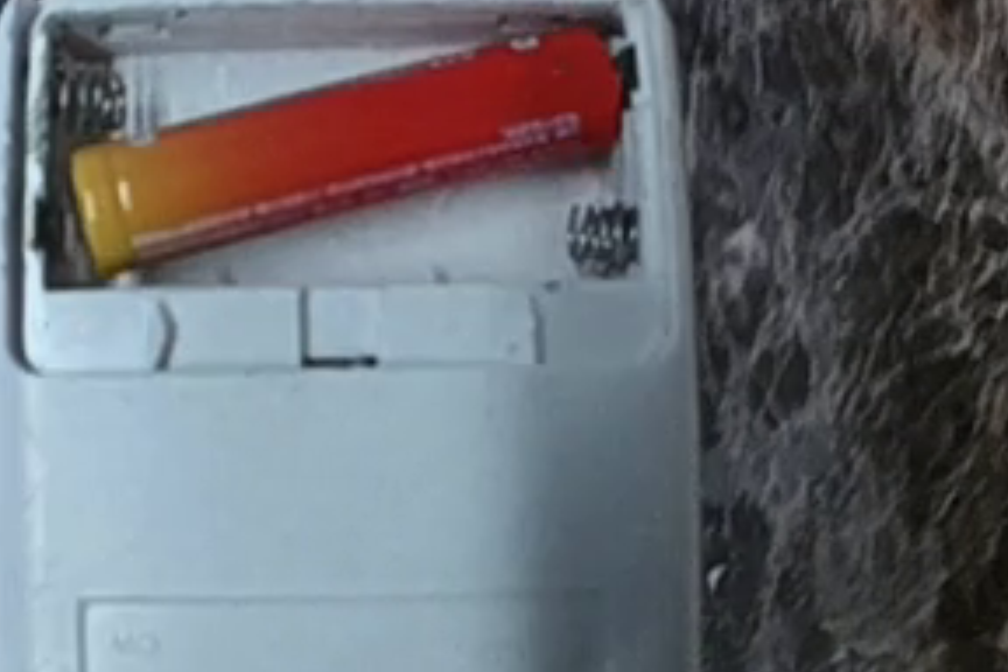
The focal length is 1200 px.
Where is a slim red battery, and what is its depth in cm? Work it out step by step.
Location: (299, 159)
Opposite edges: (77, 215), (622, 83)
Apparent span = sqrt((622 - 77)**2 + (215 - 83)**2) = 561 px
Actual span ~ 4.3 cm
Distance from the camera = focal length * actual span / apparent span = 1200 * 4.3 / 561 = 9.2 cm
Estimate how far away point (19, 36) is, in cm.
9.2
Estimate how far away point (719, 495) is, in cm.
25.1
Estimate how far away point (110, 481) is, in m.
0.085
